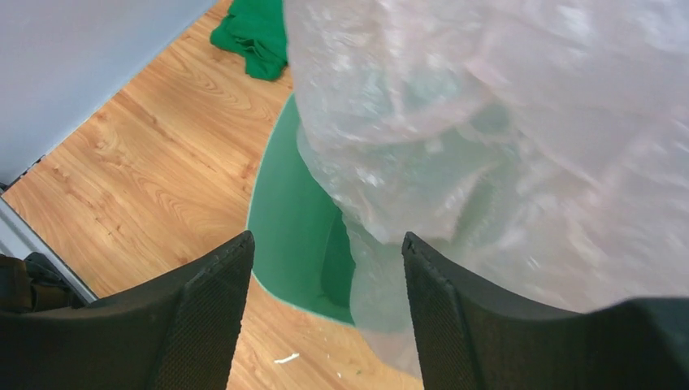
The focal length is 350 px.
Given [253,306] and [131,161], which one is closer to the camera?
[253,306]

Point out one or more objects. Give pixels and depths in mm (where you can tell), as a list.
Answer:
- small dark green cloth (256, 32): 631 mm
- bag (487, 122)

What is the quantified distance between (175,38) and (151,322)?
2.526 ft

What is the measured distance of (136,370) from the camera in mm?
64

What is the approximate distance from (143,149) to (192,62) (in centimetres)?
19.5

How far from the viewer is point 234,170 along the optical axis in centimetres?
57.0

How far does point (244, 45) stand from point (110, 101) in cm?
27.1

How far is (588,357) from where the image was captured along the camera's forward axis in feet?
0.14

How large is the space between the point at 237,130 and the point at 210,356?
541 millimetres

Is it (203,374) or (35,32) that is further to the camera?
(35,32)

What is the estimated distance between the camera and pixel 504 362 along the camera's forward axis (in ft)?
0.19

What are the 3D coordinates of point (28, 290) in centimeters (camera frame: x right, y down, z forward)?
(-37.5, 11.7, 41.4)

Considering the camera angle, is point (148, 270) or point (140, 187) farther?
point (140, 187)

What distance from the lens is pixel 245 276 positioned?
0.14m

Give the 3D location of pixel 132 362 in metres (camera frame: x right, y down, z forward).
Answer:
(-0.038, 0.031, 0.063)

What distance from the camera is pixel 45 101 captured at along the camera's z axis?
618 mm

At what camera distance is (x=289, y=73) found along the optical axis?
2.085ft

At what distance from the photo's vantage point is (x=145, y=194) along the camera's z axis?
56.6cm
